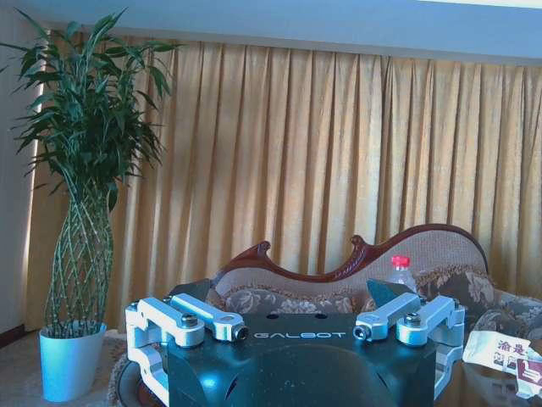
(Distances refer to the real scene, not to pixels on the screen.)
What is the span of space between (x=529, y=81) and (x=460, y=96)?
550mm

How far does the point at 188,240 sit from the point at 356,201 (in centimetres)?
131.7

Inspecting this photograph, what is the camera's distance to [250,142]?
255.8 cm

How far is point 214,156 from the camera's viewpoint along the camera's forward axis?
2556mm

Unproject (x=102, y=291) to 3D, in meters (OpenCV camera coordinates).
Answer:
(-0.970, 0.474, 1.886)

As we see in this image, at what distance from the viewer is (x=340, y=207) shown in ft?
8.31

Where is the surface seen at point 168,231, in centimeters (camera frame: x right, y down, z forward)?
(-80.1, 18.4, 255.6)

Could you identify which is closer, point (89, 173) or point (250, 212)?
point (89, 173)

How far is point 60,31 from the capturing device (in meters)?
2.40

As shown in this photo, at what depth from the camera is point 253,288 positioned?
5.802 ft

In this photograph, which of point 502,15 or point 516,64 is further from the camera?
point 516,64

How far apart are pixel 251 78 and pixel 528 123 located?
2.19 metres

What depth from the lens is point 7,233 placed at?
90.55 inches

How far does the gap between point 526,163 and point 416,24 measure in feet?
4.87

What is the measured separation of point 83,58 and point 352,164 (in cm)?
186.9

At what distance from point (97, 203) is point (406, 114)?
2253 mm

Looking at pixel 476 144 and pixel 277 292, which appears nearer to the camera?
pixel 277 292

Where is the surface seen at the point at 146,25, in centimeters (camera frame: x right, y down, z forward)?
(-86.5, -124.6, 226.4)

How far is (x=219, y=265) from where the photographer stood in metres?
2.54

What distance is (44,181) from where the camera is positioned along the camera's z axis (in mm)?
2507

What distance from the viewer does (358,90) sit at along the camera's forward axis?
2563mm
